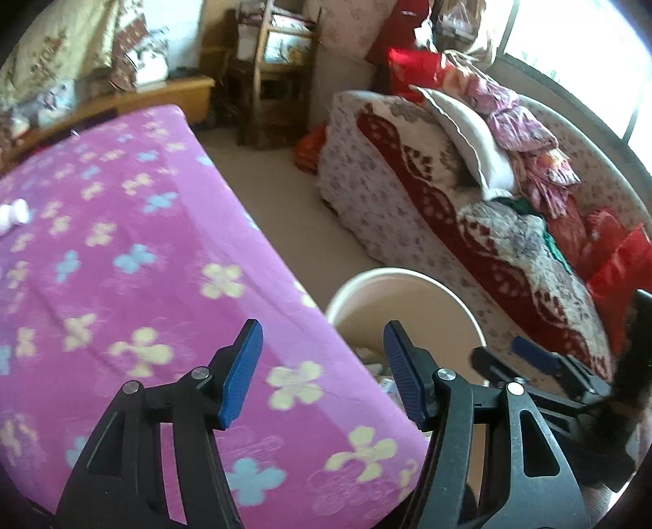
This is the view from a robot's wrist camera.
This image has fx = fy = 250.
Question: The point at (149, 219) vs the point at (421, 295), which is nearer the lens?
(A) the point at (421, 295)
(B) the point at (149, 219)
Answer: (B) the point at (149, 219)

Question: What's the distance to the point at (394, 266) from the camera position?
(A) 99 millimeters
(B) 407 millimeters
(C) 200 millimeters
(D) 824 millimeters
Answer: (D) 824 millimeters

Question: depth from camera for the bin located at (408, 301)
(A) 878 millimeters
(B) 419 millimeters
Answer: (B) 419 millimeters

Question: Tell me how far into the scene the point at (263, 254) sits, measured from the camera.
(A) 237 millimeters
(B) 167 millimeters
(C) 335 millimeters
Answer: (A) 237 millimeters

Question: How far is the bin located at (408, 301) to the point at (401, 282)?
(A) 49 millimeters
(B) 33 millimeters
Answer: (A) 49 millimeters

Question: How far off is the point at (435, 264) from the point at (394, 266)?
(A) 529 millimeters
(B) 319 millimeters
(C) 193 millimeters
Answer: (C) 193 millimeters

Question: In this picture, how far from the camera is the point at (435, 264)?
(A) 1122 millimeters
(B) 213 millimeters
(C) 644 millimeters
(D) 370 millimeters
Answer: (C) 644 millimeters

Question: the point at (337, 383) or the point at (401, 282) nearer to camera
(A) the point at (337, 383)
(B) the point at (401, 282)
Answer: (A) the point at (337, 383)

